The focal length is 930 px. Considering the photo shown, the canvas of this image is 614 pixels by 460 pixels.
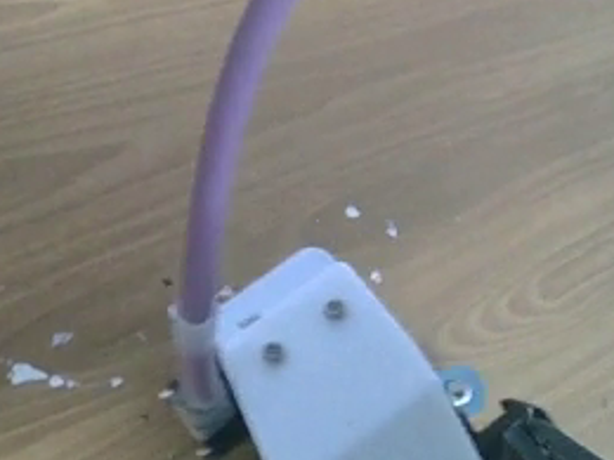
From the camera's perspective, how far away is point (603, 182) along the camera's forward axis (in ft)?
1.76

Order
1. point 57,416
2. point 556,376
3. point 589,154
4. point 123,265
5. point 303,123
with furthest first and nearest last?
1. point 589,154
2. point 556,376
3. point 303,123
4. point 123,265
5. point 57,416

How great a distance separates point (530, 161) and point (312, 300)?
0.969ft

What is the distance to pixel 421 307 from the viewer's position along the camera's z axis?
43.9 cm

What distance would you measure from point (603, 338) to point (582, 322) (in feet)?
0.05

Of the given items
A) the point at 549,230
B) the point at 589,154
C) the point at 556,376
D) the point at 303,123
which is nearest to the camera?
the point at 303,123

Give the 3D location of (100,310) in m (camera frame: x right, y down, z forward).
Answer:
(-0.080, 0.031, 0.356)

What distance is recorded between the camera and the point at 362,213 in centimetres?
44.0

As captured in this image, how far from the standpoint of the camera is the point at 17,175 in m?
0.36

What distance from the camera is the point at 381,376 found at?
245 millimetres

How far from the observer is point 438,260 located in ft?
1.49

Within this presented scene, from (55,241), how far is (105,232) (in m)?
0.02

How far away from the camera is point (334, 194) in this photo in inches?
17.14

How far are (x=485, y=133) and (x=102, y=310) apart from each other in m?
0.24

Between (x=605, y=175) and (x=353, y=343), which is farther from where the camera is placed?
(x=605, y=175)

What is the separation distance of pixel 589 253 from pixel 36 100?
0.30 m

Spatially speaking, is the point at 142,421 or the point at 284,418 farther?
the point at 142,421

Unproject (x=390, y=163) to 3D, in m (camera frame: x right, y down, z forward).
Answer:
(0.040, -0.033, 0.460)

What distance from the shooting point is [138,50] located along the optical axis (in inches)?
15.92

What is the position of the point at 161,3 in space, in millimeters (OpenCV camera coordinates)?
(-67, -105, 420)

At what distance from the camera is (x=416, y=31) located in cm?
50.2

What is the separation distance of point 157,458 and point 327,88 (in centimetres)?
19.8
